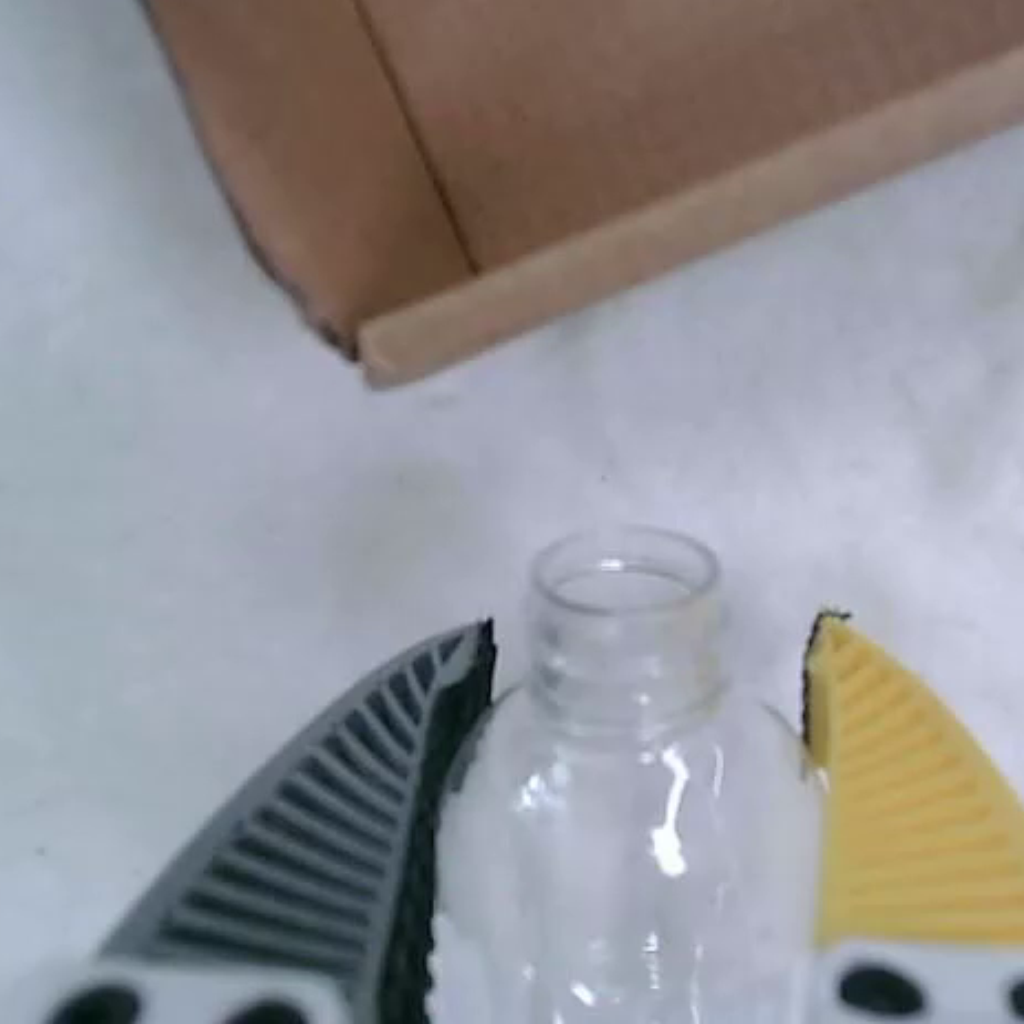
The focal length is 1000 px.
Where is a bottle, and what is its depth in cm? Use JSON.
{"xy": [629, 823], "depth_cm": 9.6}
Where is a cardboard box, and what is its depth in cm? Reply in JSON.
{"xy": [461, 151], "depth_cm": 12.5}
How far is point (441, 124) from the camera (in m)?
0.125
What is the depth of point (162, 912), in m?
0.081
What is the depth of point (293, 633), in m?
0.142
